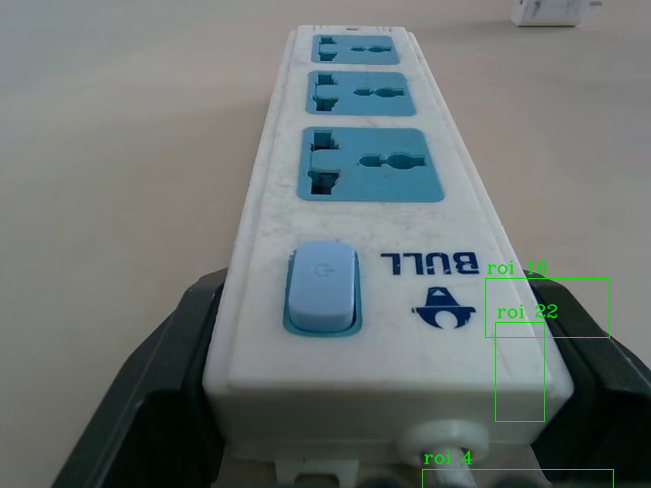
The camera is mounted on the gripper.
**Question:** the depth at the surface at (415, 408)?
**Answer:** 60 millimeters

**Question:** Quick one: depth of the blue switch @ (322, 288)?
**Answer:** 65 millimeters

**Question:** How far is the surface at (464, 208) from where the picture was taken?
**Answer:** 83 millimeters

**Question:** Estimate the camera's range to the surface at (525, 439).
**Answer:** 67 millimeters

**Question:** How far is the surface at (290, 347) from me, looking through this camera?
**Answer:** 62 millimeters

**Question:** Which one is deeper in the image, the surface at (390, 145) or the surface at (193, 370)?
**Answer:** The surface at (390, 145)

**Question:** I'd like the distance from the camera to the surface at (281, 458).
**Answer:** 73 millimeters

